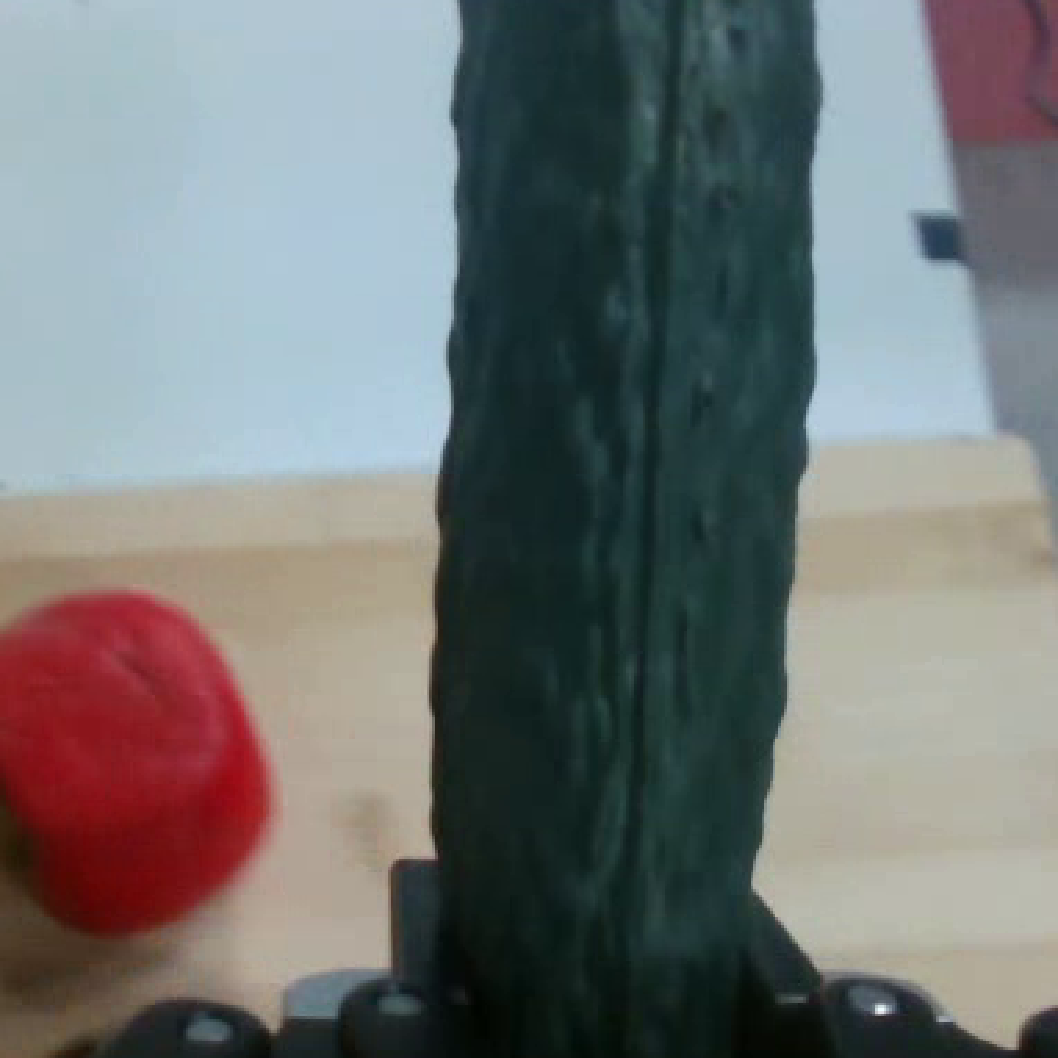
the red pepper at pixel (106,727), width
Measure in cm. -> 5.7
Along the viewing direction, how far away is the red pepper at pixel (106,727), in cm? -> 37.3
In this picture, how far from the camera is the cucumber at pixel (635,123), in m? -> 0.128
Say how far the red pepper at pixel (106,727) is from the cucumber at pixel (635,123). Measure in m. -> 0.261
